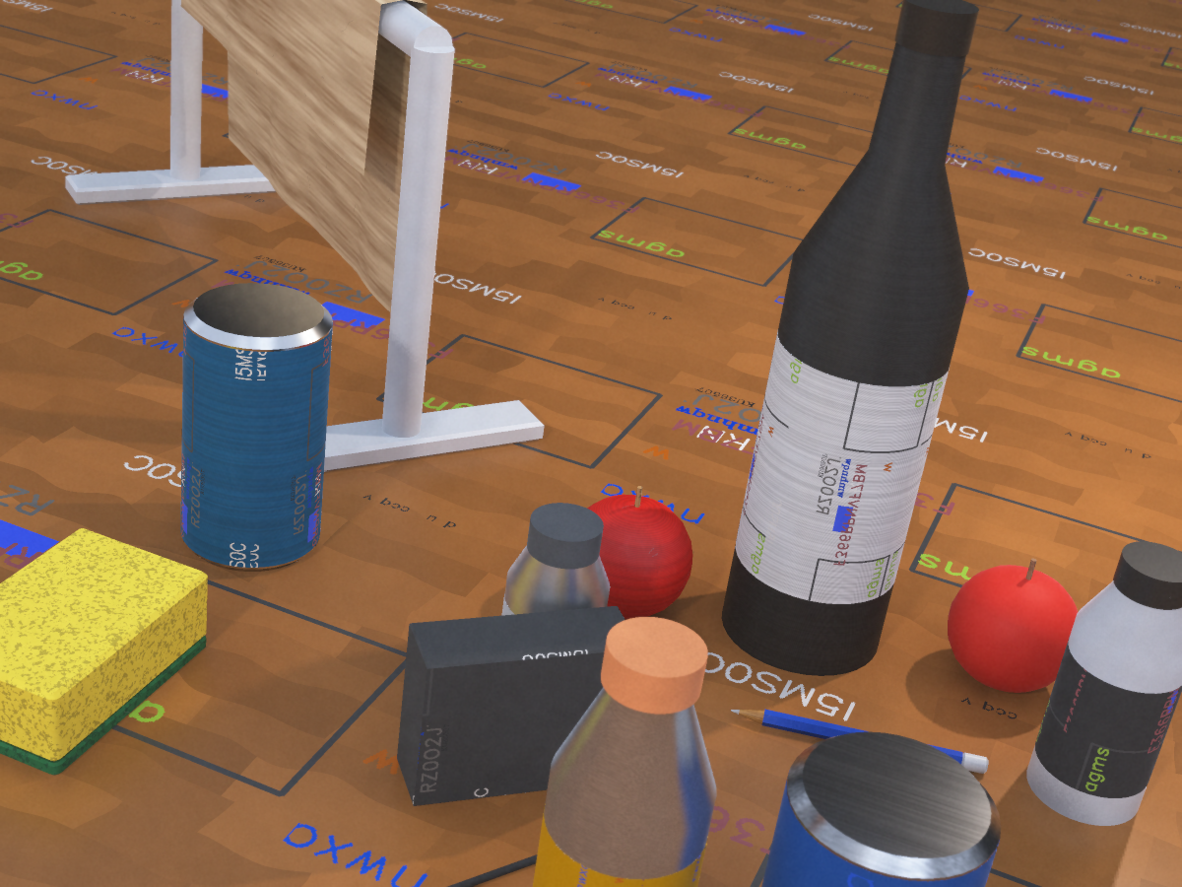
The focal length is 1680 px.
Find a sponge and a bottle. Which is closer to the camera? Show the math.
Sponge: pixel (90, 643), depth ~ 66.0 cm
Bottle: pixel (633, 770), depth ~ 48.8 cm
Compare the depths: 48.8 < 66.0
Answer: bottle
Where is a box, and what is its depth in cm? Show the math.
Position in the image: (495, 700)
Endpoints: (504, 615), (519, 793)
Size in pixels = sqrt((519 - 504)**2 + (793 - 615)**2) = 179 px
Real size ~ 7.4 cm
Distance from the camera = focal length * real size / size in pixels = 1680 * 7.4 / 179 = 69.5 cm
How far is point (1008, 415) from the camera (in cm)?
104.4
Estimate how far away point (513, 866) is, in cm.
63.3
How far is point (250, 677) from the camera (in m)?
0.72
